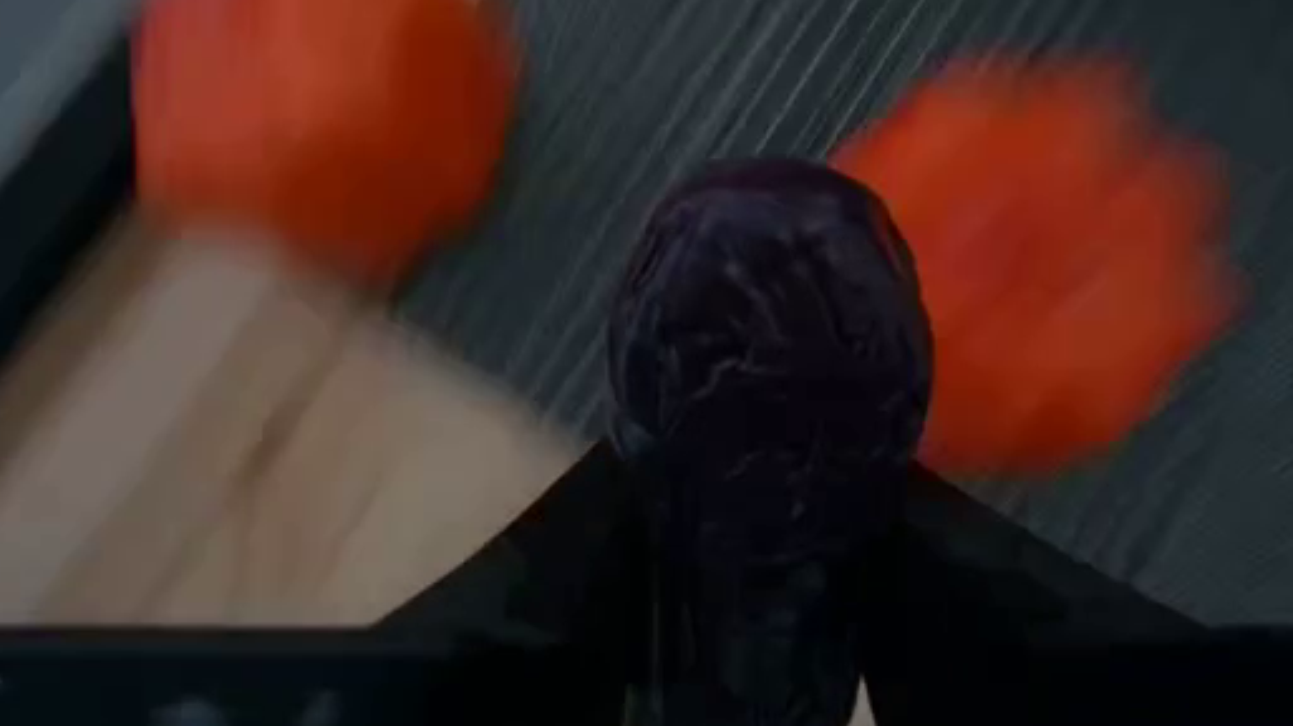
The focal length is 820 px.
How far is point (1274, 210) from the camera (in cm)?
19.5
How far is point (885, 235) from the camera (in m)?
0.077
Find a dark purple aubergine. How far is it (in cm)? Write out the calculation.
Location: (770, 326)
Opposite edges: (633, 472), (903, 472)
Span in pixels = 903 - 633 = 270 px
Physical span ≈ 2.6 cm
Depth = focal length × physical span / span in pixels = 820 × 2.6 / 270 = 7.9 cm
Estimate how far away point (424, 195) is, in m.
0.164
